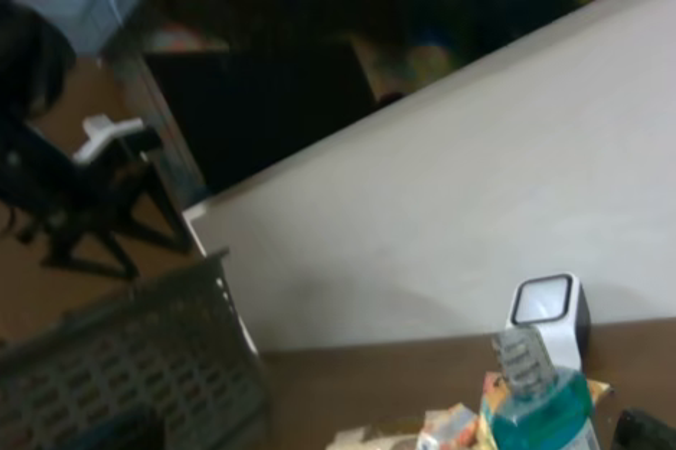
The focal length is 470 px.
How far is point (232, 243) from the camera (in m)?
1.04
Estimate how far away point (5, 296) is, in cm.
82.0
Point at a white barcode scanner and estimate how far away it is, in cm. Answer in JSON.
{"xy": [549, 302], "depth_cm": 58.7}
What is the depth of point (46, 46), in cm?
35.5
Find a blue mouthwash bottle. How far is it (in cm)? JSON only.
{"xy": [542, 426], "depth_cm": 29.5}
